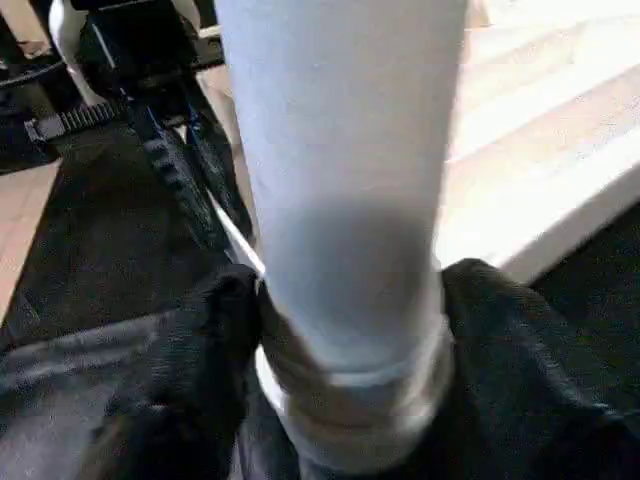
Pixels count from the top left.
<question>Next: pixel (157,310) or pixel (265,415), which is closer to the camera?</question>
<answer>Pixel (265,415)</answer>
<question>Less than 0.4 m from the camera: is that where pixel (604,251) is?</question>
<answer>Yes</answer>
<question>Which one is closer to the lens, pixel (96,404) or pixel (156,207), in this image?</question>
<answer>Pixel (96,404)</answer>
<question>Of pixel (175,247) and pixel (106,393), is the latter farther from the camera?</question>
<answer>No</answer>
